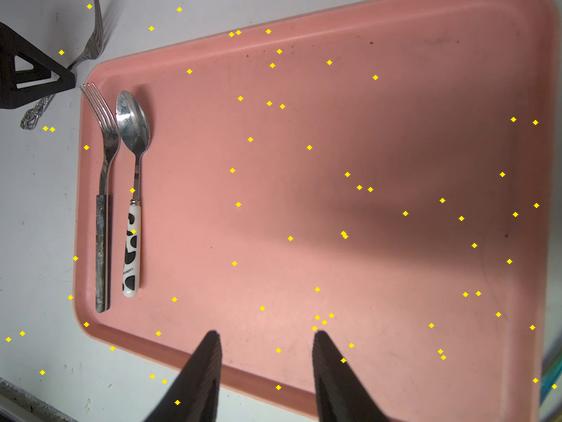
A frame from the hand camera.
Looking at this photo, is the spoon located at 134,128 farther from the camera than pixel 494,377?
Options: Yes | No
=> Yes
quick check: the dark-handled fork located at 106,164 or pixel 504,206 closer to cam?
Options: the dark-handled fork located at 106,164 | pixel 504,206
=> pixel 504,206
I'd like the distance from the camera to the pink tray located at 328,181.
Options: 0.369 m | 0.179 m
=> 0.179 m
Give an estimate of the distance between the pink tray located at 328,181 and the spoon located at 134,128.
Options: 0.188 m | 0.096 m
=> 0.188 m
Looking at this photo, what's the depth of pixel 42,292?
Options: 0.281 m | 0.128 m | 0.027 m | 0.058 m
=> 0.281 m
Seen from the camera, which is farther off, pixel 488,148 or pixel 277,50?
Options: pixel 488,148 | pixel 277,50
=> pixel 277,50
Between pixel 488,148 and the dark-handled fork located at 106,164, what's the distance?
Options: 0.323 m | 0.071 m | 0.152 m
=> 0.323 m
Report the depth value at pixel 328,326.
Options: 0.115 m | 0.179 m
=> 0.179 m
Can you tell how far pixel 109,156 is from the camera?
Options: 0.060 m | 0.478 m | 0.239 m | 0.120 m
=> 0.239 m
